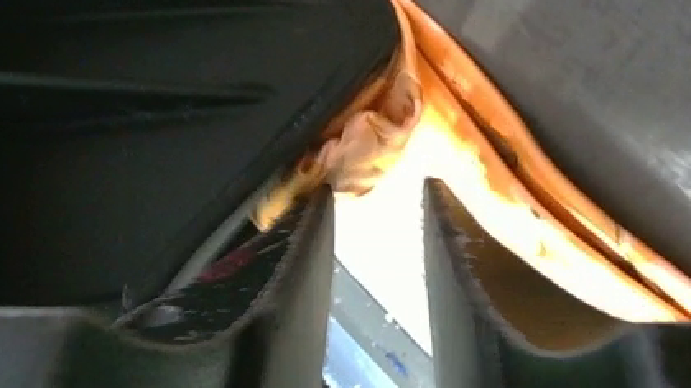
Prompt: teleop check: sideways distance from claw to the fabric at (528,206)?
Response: right 32 millimetres

